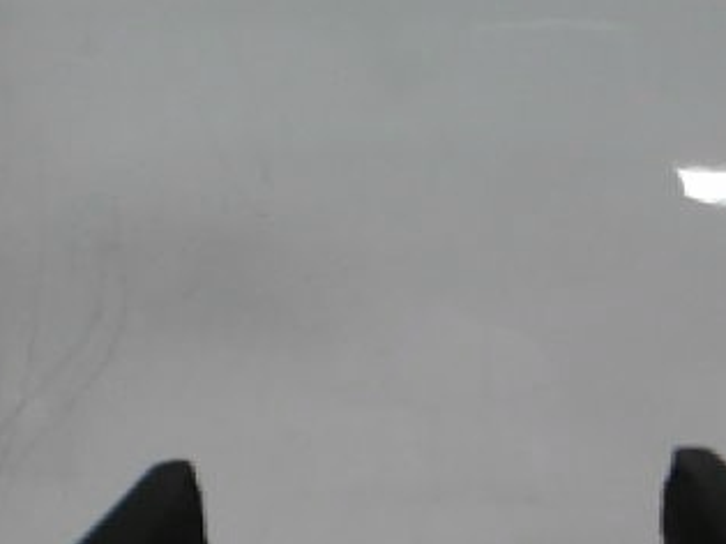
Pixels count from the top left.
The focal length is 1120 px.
camera depth of the spot at [14, 314] (cm) ... 26.3
camera depth of the spot at [648, 3] (cm) ... 22.7
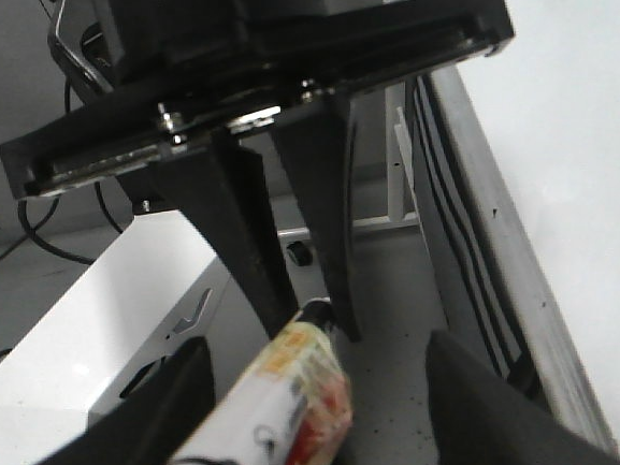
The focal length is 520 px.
camera depth of the spot at [539, 164] (cm) ... 28.1
camera depth of the spot at [486, 214] (cm) ... 30.0
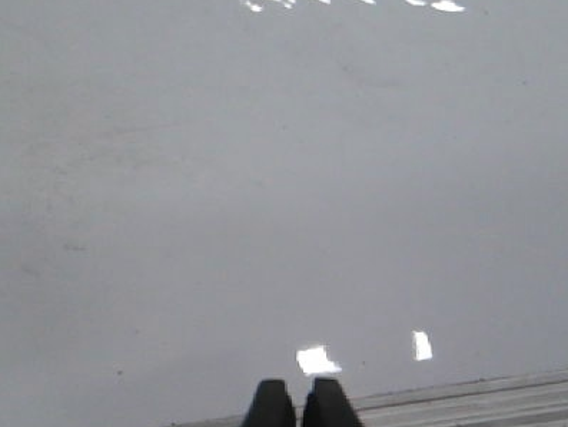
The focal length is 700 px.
camera depth of the spot at [564, 391] (cm) ... 17.5
camera depth of the spot at [52, 244] (cm) ... 17.5
